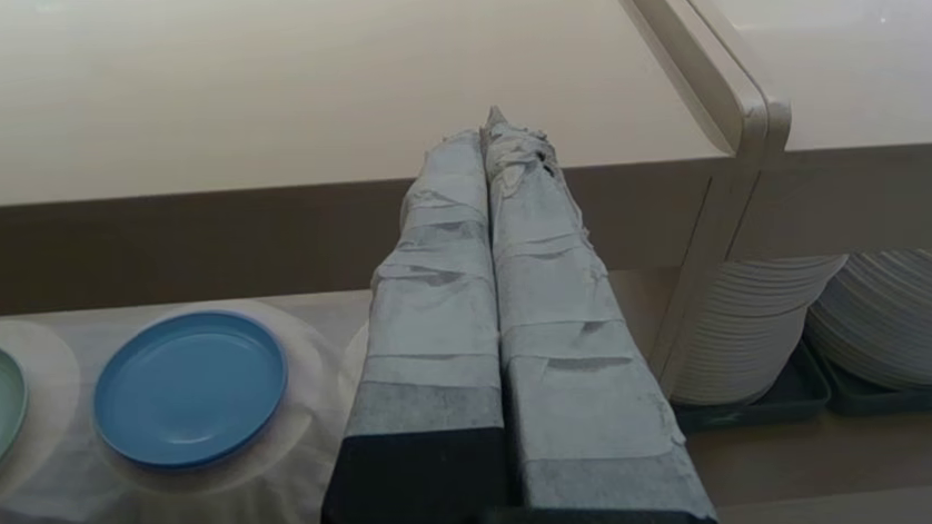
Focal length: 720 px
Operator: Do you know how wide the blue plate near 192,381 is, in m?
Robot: 0.192 m
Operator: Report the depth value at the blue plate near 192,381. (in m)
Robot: 0.746 m
